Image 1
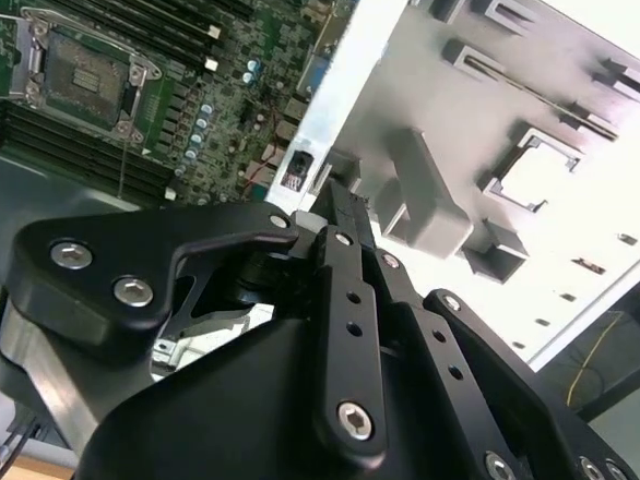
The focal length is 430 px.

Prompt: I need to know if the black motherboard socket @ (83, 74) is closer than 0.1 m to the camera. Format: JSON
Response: {"estimate": false}

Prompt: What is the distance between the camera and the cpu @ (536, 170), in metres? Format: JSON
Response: {"estimate_m": 0.354}

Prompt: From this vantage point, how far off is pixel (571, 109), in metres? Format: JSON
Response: {"estimate_m": 0.341}

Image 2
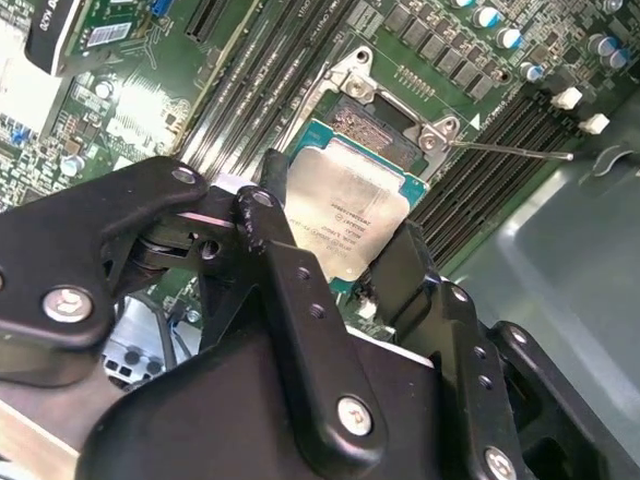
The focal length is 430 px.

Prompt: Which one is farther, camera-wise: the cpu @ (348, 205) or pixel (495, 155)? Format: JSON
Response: {"estimate": "pixel (495, 155)"}

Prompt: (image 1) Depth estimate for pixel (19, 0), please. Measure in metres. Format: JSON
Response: {"estimate_m": 0.293}

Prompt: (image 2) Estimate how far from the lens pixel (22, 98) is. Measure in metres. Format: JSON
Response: {"estimate_m": 0.199}

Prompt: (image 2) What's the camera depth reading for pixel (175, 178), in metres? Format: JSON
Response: {"estimate_m": 0.100}

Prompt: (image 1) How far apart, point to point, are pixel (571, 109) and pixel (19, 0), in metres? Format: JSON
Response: {"estimate_m": 0.419}

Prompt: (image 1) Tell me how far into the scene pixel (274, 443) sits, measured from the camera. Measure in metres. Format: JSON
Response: {"estimate_m": 0.063}

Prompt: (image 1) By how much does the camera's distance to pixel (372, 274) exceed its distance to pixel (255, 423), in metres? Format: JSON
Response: {"estimate_m": 0.058}

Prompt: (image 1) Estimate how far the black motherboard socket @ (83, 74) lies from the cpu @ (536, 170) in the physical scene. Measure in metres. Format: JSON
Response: {"estimate_m": 0.365}

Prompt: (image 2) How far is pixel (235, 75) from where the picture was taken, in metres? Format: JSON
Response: {"estimate_m": 0.203}

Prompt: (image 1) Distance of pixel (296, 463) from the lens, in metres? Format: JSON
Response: {"estimate_m": 0.062}

